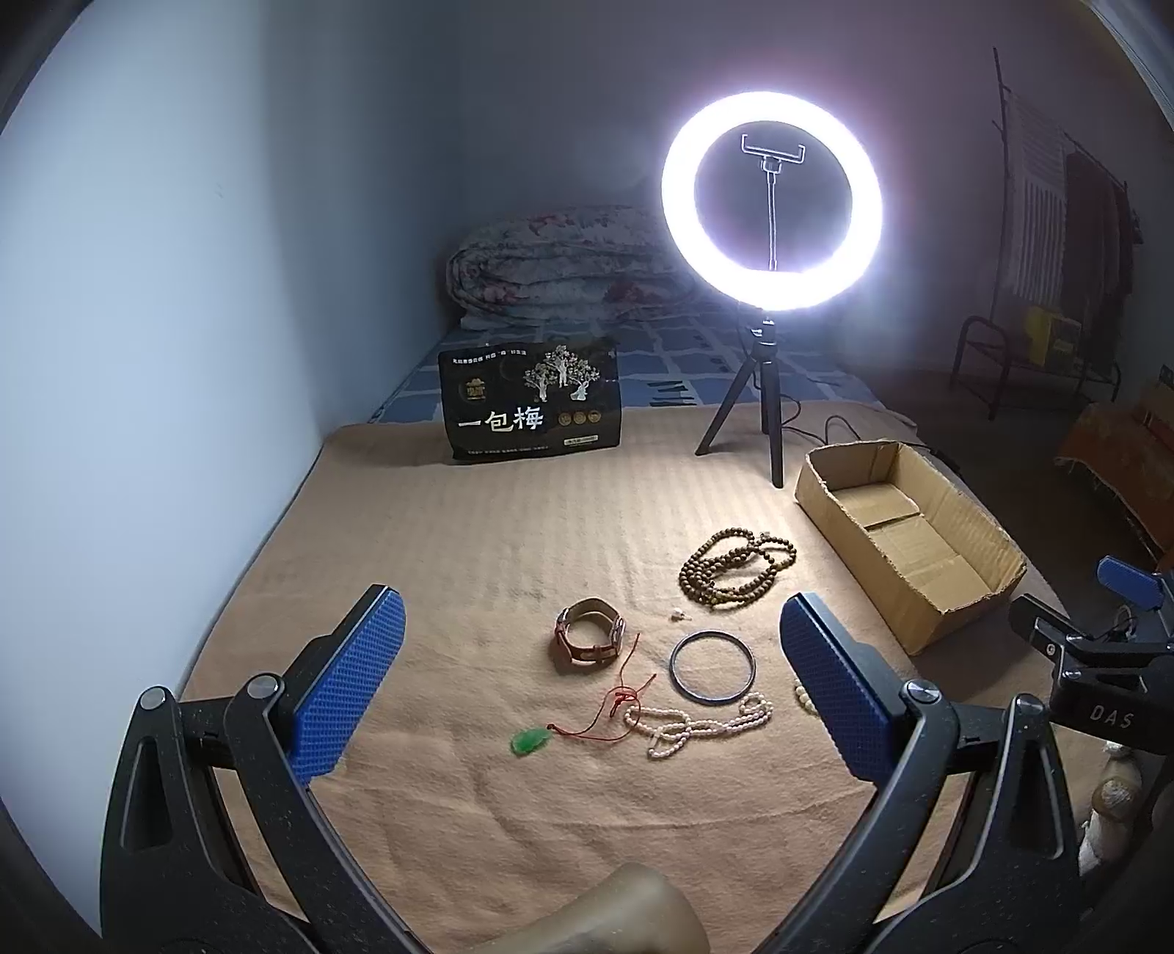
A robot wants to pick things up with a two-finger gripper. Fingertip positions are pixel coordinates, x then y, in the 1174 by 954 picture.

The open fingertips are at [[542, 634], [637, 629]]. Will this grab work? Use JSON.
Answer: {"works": true}

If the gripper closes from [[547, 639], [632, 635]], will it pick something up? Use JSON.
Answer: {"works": true}

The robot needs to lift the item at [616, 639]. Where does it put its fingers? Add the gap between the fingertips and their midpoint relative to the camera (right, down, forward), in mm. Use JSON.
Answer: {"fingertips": [[544, 635], [635, 629]], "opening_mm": 75, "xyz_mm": [1, 140, 352]}

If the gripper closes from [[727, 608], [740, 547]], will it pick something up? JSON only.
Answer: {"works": true}

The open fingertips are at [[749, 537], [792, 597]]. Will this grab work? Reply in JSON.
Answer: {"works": false, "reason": "slips"}

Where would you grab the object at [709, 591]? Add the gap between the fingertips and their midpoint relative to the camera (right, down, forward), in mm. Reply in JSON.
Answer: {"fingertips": [[723, 545], [770, 607]], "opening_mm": 88, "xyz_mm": [147, 105, 396]}

